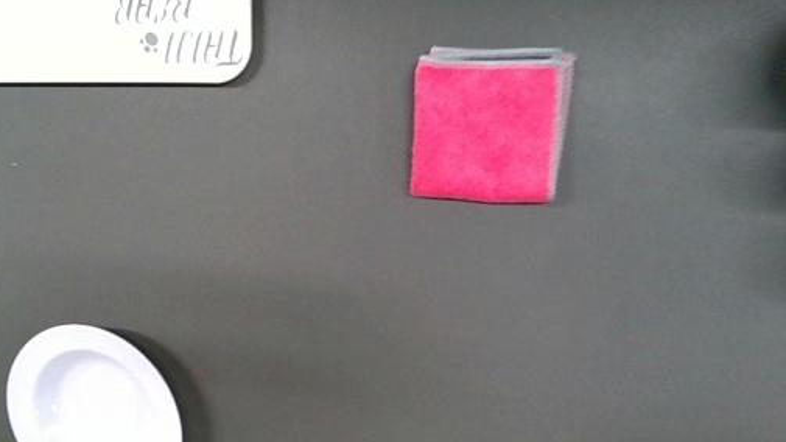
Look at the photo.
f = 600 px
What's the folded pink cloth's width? 12.4 centimetres
